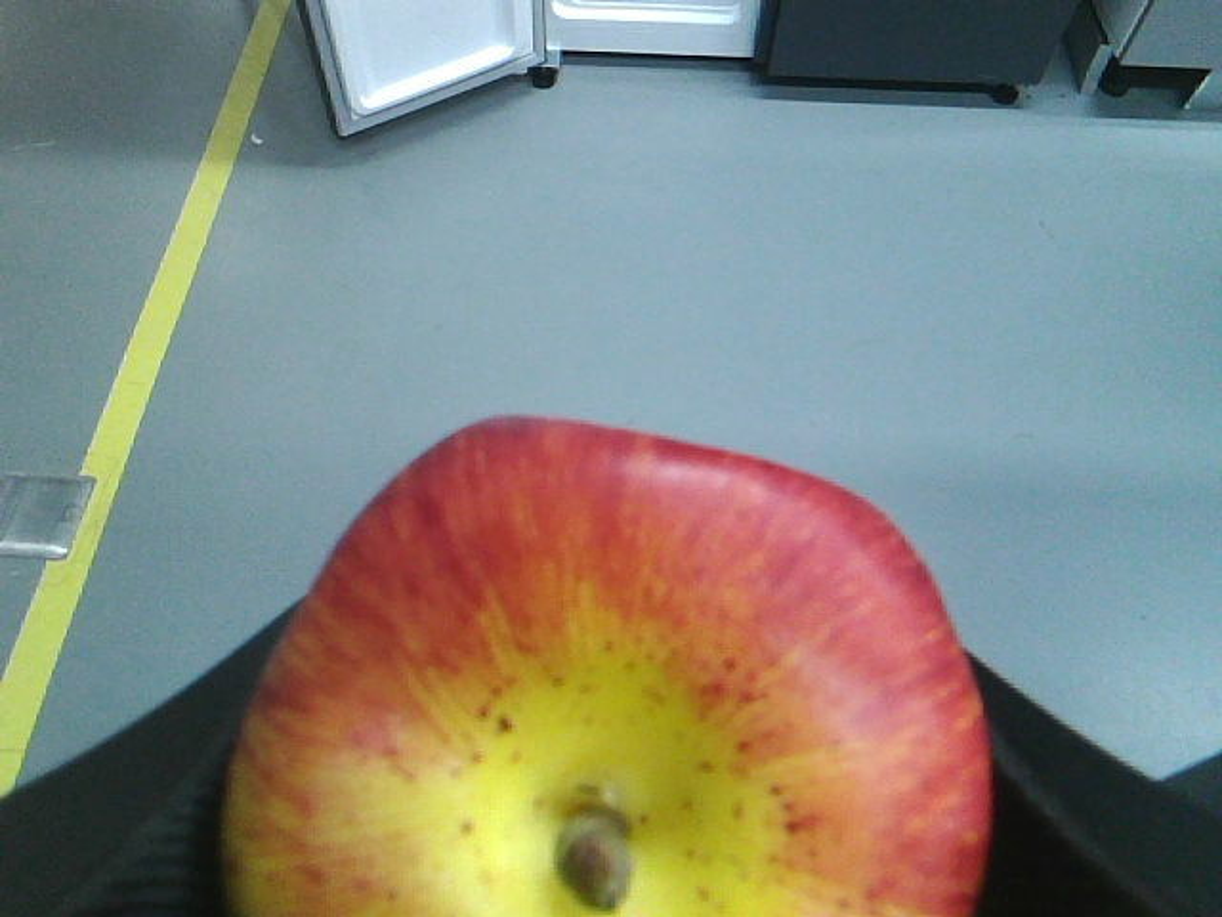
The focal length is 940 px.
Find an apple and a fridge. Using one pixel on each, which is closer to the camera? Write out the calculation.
Apple: pixel (631, 673), depth ≈ 8.4 cm
Fridge: pixel (392, 58), depth ≈ 146.3 cm
Comparison: 8.4 < 146.3
Closer to the camera: apple
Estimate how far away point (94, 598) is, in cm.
113.5
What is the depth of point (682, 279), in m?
1.43
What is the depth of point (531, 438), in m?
0.10
